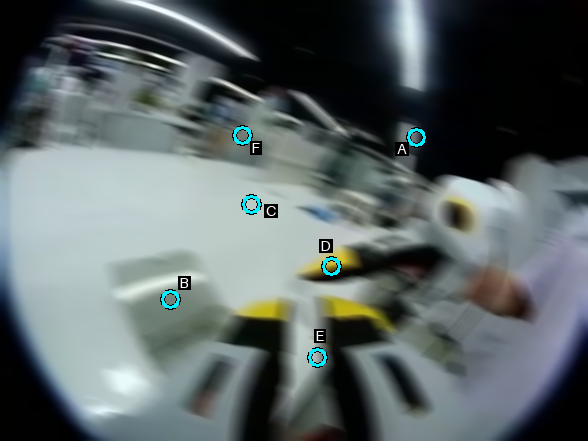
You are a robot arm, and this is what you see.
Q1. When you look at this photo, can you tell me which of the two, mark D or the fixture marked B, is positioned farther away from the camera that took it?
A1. the fixture marked B

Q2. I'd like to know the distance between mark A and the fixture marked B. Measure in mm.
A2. 5159 mm

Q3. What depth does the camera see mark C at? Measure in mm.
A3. 849 mm

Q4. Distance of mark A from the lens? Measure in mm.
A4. 3920 mm

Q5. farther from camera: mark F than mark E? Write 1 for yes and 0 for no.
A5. 1

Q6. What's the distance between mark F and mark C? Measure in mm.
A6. 880 mm

